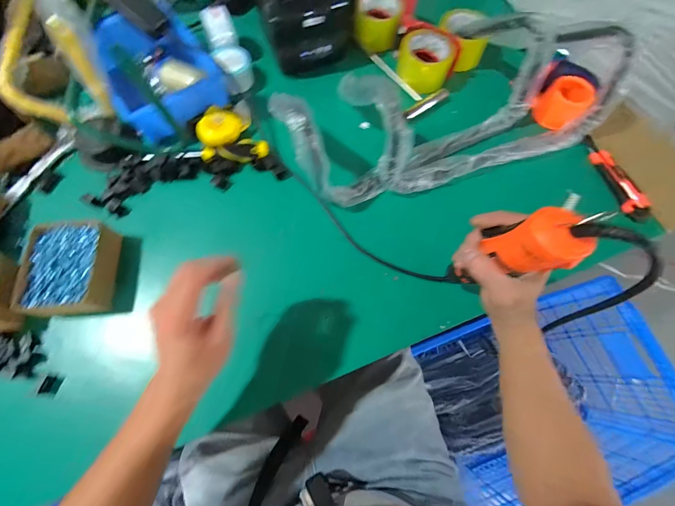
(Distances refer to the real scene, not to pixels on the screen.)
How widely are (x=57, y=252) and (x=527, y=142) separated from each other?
0.783 meters

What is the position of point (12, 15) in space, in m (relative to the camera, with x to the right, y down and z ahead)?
(-0.569, -0.416, 0.537)

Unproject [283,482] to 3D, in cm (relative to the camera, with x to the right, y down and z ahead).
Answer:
(-8.2, 34.8, 46.2)

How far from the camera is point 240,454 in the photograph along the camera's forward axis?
487mm

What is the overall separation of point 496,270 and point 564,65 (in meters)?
0.545

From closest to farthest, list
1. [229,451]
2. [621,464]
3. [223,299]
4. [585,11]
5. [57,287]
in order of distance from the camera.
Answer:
1. [223,299]
2. [57,287]
3. [229,451]
4. [585,11]
5. [621,464]

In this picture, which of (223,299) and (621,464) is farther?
(621,464)

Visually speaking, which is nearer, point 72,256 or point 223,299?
point 223,299

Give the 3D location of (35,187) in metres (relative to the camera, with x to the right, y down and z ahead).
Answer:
(-0.516, -0.111, 0.525)

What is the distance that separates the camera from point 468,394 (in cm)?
90.3

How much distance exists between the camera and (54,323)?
1.494 feet

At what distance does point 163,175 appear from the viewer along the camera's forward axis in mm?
529

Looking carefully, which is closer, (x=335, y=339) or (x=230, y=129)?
(x=335, y=339)

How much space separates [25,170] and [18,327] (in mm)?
289

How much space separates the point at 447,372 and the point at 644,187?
27.59 inches

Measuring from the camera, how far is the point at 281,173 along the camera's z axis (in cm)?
54.0

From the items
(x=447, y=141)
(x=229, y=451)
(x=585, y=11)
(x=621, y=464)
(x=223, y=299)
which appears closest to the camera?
(x=223, y=299)

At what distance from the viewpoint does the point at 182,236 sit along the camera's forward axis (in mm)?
515

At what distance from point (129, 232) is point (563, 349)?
139.0 centimetres

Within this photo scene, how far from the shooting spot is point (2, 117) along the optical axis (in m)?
0.537

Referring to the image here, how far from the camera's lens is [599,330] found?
98.4 centimetres

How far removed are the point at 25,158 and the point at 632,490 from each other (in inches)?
56.60

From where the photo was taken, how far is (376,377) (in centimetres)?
55.1
